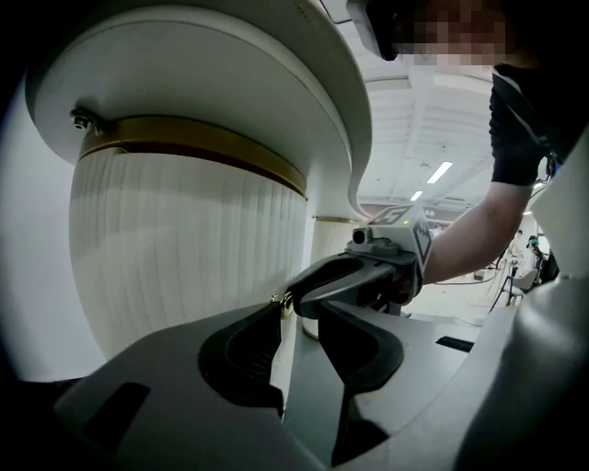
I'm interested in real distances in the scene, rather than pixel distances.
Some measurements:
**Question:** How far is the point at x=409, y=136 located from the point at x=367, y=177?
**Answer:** Roughly 2.21 m in a straight line.

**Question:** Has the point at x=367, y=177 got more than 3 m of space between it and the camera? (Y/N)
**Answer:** Y

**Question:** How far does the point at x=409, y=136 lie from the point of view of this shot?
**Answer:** Looks like 1.79 m.

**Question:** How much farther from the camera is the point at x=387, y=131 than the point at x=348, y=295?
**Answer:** My estimate is 1.80 m.

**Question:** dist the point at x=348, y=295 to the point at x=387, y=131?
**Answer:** Straight line: 3.14 m.

